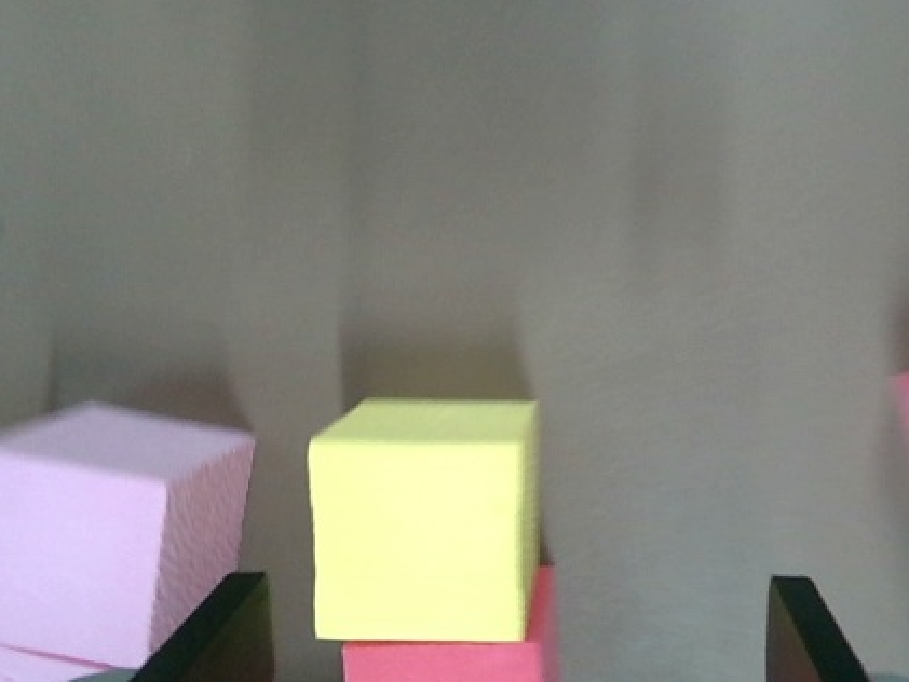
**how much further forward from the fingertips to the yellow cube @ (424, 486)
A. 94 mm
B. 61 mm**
B

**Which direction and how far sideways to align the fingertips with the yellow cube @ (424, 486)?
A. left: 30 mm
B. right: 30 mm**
A

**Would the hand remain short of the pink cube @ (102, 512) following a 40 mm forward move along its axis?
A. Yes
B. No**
A

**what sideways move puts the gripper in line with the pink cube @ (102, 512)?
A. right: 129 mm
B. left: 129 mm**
B

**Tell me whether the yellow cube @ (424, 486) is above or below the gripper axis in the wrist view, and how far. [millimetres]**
up: 9 mm

